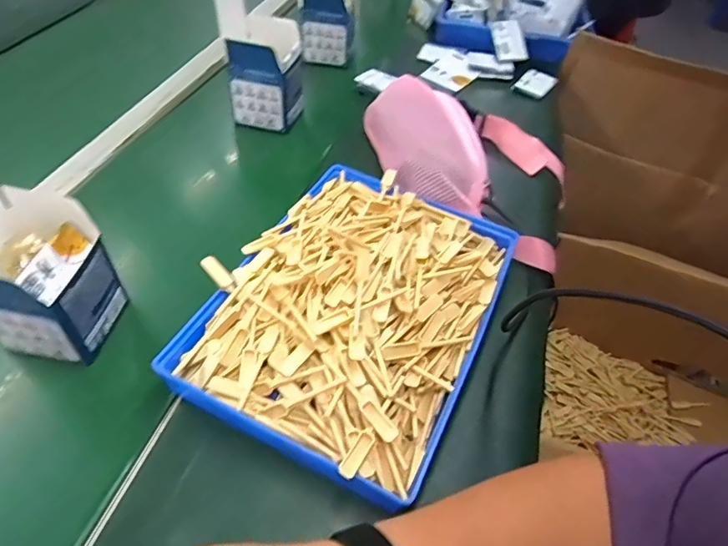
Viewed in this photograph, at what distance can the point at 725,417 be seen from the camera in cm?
93.4

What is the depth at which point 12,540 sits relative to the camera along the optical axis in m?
0.433

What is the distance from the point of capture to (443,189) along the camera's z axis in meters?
0.557

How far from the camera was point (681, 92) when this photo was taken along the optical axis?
82.6 cm

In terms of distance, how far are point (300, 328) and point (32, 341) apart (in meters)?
0.233

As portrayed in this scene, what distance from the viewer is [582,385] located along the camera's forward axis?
2.988 ft

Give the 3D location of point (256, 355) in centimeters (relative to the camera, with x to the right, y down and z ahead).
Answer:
(-9.2, 7.0, 42.3)

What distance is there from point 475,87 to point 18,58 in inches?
28.20

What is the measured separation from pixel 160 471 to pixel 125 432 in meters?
0.166

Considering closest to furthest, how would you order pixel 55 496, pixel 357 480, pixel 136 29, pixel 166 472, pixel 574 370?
pixel 357 480, pixel 166 472, pixel 55 496, pixel 136 29, pixel 574 370

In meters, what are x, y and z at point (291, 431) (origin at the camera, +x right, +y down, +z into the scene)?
(-0.057, 0.124, 0.388)

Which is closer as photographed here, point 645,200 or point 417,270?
point 417,270

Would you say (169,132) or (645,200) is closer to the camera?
(645,200)

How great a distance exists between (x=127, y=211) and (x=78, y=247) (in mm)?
971

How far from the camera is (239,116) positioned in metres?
0.706

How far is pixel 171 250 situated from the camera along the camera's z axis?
138.5cm

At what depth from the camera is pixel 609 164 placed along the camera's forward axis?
0.974 m

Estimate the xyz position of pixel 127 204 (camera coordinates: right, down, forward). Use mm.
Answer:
(-624, -179, 1305)

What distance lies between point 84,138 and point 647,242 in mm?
1132

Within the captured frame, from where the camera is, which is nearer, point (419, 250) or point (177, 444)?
point (177, 444)

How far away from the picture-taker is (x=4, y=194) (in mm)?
417

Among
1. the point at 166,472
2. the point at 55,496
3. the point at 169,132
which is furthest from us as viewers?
the point at 169,132

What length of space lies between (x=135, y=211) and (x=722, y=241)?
4.565 feet
